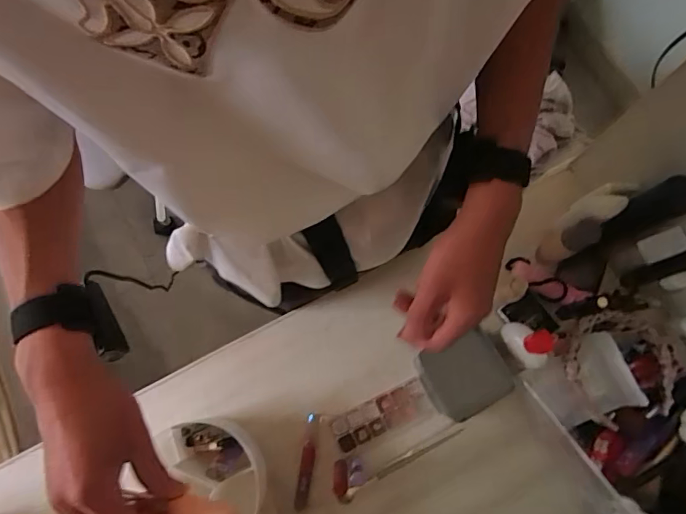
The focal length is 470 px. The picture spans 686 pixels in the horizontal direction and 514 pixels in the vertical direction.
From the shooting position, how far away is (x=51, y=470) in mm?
326

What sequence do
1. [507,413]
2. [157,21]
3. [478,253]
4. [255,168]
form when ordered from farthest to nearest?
[507,413]
[478,253]
[255,168]
[157,21]

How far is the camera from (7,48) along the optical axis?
0.209 meters

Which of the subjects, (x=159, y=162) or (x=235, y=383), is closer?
(x=159, y=162)

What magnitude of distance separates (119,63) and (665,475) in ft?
2.220

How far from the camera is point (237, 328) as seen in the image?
1.241 m

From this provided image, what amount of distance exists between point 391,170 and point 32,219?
268mm

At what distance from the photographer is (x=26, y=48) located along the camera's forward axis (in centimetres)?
21.1

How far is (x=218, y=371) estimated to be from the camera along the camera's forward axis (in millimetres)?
587

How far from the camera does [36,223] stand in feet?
1.139

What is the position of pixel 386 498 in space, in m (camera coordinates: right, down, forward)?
(0.056, 0.316, 0.613)

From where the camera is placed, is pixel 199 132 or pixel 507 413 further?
pixel 507 413

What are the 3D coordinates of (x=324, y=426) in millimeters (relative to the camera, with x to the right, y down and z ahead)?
(-23, 212, 585)

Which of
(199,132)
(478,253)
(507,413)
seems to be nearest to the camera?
(199,132)

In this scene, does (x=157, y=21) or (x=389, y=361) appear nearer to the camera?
(x=157, y=21)

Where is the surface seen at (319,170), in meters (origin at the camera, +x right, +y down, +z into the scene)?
(-0.016, -0.060, 0.323)

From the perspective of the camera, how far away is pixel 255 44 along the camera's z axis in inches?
8.69

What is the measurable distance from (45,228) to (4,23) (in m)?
0.188

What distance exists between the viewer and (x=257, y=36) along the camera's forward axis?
21.7 cm

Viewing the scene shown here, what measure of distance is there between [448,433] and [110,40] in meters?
0.506

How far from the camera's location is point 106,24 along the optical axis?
0.203 meters

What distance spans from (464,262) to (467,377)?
222mm

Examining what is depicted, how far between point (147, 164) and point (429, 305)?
0.250m
